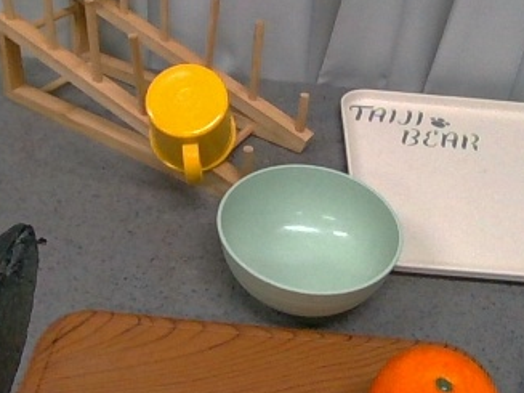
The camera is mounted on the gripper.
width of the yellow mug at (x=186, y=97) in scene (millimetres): 65
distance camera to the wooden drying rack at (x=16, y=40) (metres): 0.63
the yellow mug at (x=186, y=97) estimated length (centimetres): 10
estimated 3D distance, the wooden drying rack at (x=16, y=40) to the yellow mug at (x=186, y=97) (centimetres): 22
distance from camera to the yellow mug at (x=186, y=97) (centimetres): 52
